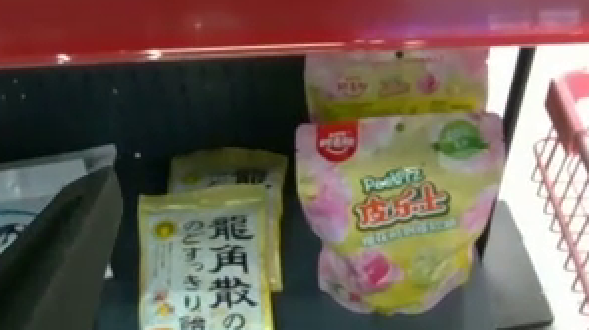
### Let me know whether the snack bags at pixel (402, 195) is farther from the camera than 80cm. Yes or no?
No

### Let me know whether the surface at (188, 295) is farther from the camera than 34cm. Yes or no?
Yes

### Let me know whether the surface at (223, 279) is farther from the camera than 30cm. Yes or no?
Yes

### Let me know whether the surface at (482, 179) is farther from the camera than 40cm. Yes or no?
Yes

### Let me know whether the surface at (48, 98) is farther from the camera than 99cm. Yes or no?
No

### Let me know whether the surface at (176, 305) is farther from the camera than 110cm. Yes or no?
No

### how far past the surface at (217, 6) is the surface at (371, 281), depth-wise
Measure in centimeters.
Approx. 31.7cm

